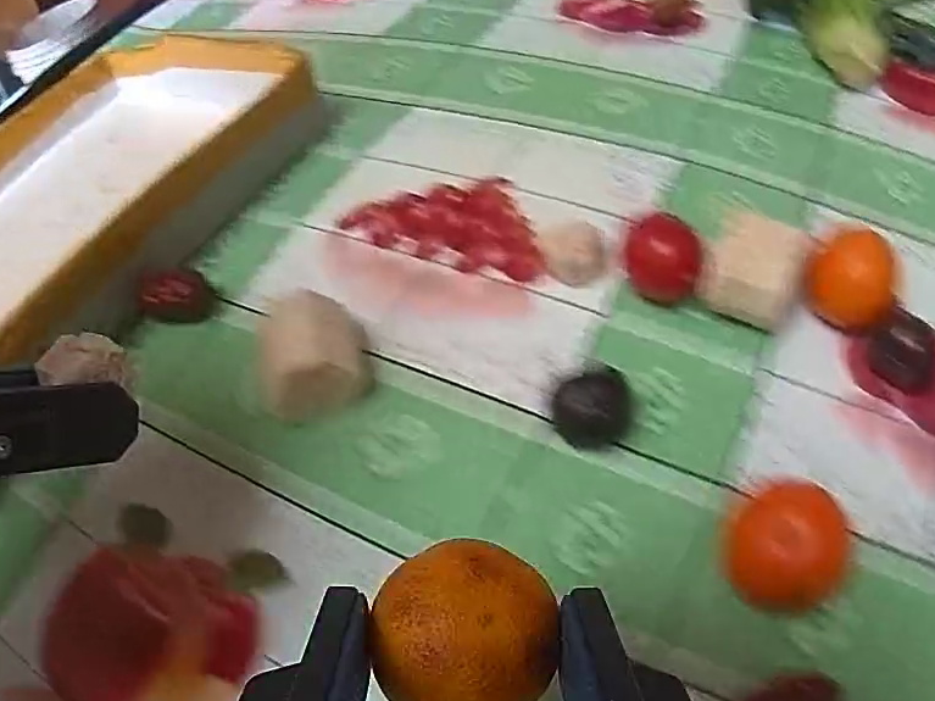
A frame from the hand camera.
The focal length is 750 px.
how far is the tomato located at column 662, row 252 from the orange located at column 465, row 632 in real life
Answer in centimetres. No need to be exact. approx 17 cm
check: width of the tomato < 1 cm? nope
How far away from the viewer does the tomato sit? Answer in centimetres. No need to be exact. I'd say 23 cm.
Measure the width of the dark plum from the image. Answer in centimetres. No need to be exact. 3 cm, roughly.
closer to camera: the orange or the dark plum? Pretty sure it's the orange.
